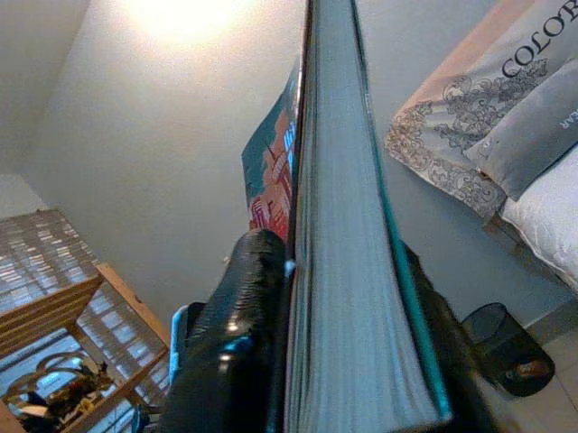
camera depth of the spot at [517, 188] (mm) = 1073
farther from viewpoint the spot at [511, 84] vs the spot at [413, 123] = spot at [413, 123]
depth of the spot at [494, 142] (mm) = 1122
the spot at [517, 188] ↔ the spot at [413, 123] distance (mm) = 462
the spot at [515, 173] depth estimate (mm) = 1065
